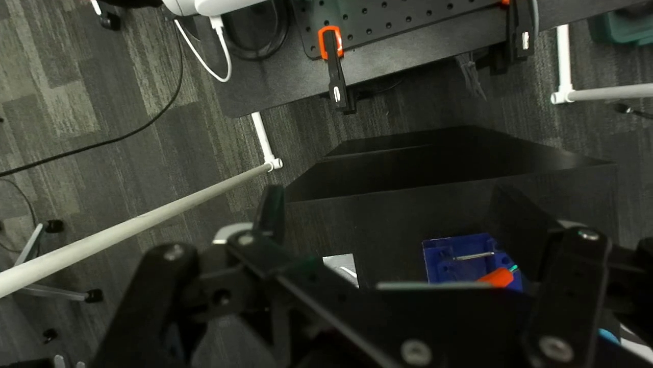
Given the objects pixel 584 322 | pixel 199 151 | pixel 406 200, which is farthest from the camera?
pixel 199 151

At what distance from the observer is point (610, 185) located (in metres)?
0.515

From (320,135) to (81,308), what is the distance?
161.3 cm

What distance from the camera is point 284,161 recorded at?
166.8 cm

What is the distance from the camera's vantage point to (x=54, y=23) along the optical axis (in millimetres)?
1751

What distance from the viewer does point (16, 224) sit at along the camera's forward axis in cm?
203.5

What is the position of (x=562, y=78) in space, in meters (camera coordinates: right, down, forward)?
(0.845, -0.385, 1.352)

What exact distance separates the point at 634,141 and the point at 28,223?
111.58 inches

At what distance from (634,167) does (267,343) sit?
5.688 ft

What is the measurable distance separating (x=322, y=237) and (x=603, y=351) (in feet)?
1.823

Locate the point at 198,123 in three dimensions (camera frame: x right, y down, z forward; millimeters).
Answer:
(-588, -278, 1699)

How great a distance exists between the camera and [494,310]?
0.285ft

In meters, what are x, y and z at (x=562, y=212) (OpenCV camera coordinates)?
(0.338, 0.039, 0.539)

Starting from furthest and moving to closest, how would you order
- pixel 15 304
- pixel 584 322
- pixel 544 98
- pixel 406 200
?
pixel 15 304 → pixel 544 98 → pixel 406 200 → pixel 584 322

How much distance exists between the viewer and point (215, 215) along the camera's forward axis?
1745 mm

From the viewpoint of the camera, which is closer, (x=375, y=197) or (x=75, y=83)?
(x=375, y=197)

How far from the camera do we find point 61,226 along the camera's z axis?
1.963 metres

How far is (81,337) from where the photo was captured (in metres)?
2.050

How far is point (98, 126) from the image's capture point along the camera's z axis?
5.897 feet

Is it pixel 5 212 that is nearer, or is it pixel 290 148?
pixel 290 148

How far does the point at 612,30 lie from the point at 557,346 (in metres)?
1.607

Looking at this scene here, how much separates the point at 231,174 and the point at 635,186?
162.2cm

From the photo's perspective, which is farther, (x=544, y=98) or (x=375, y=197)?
(x=544, y=98)
